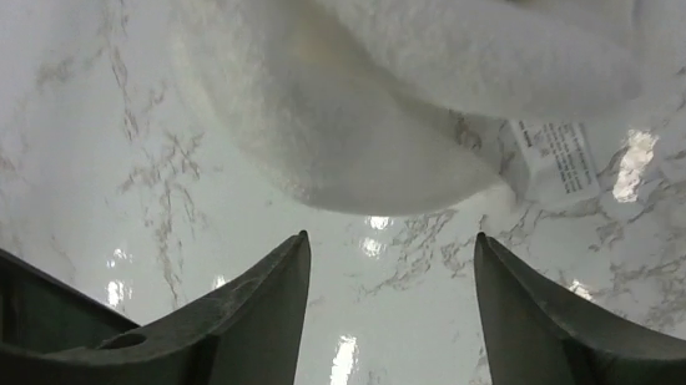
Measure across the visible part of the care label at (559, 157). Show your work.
Physical span ≈ 2.6 cm
Opposite edges: (529, 166), (588, 150)
Span in the image = √((588 - 529)² + (166 - 150)²) = 61 px
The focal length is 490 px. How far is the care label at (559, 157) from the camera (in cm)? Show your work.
Depth = focal length × physical span / span in the image = 490 × 2.6 / 61 = 20.9 cm
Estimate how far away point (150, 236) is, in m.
0.313
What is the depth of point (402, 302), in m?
0.256
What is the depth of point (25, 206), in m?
0.353
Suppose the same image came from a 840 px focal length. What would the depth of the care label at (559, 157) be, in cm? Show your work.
Depth = focal length × physical span / span in the image = 840 × 2.6 / 61 = 35.8 cm
